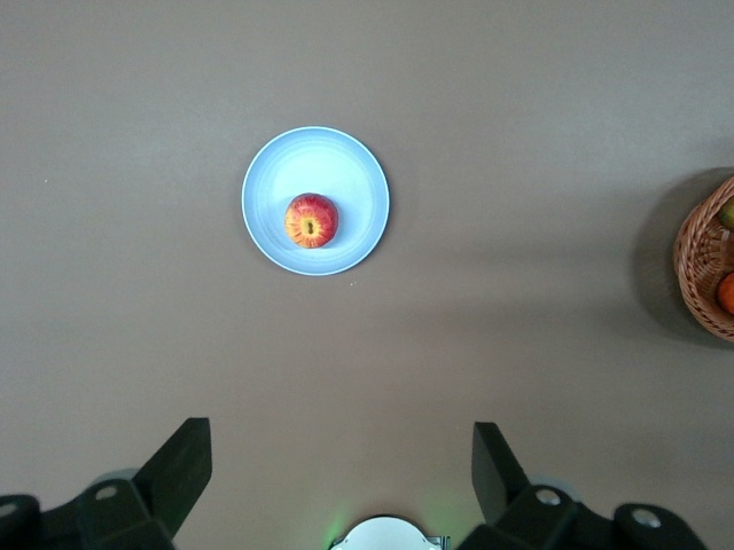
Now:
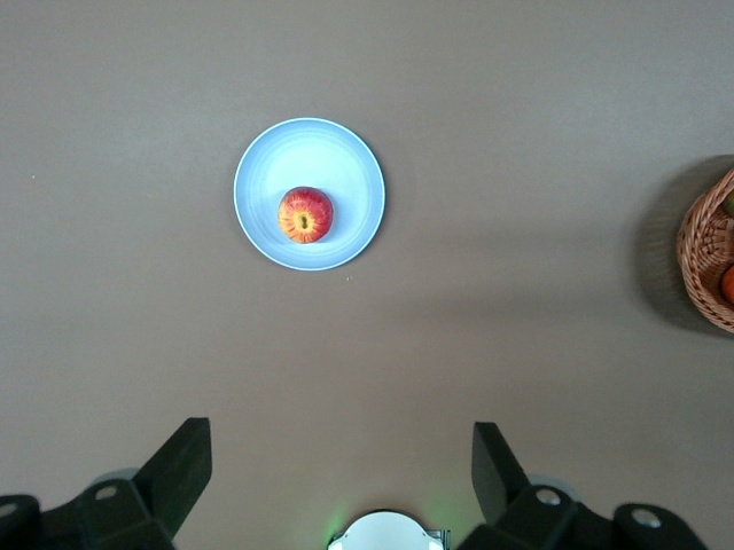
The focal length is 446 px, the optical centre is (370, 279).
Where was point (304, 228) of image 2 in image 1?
[310, 233]
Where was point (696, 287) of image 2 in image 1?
[693, 295]
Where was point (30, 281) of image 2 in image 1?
[38, 282]
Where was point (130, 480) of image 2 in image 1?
on the gripper
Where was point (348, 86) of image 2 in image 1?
[354, 96]
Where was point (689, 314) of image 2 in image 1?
[686, 323]
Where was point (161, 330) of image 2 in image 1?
[166, 333]
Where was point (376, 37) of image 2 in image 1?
[383, 49]
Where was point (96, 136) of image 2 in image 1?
[108, 142]
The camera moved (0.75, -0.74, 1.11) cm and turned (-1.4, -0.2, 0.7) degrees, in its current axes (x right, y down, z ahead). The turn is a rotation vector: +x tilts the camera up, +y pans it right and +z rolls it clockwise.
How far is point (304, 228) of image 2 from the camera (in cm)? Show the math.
In image 1: (310, 233)
Lens distortion: small
Corrected for the turn = (310, 233) rotated by (1.4, 0.2, -0.7) degrees = (311, 223)
Disparity in x = 311 - 304 = 7 px, too small to triangulate
Estimated depth: about 55.5 cm
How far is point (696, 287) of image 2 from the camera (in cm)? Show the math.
In image 1: (693, 295)
Lens distortion: small
Corrected for the turn = (693, 295) rotated by (1.4, 0.2, -0.7) degrees = (695, 280)
Disparity in y = 280 - 287 = -7 px, too small to triangulate
Estimated depth: about 56.7 cm
